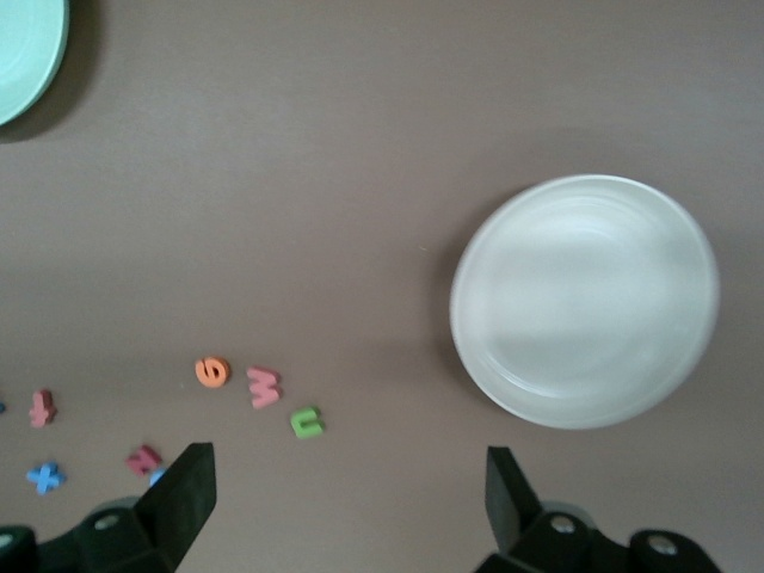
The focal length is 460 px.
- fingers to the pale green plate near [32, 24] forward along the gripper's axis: 207 mm
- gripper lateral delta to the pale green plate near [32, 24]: 248 mm to the left
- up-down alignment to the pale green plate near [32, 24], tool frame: 233 mm up
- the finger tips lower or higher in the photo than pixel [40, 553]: higher
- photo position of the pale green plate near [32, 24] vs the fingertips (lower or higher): higher
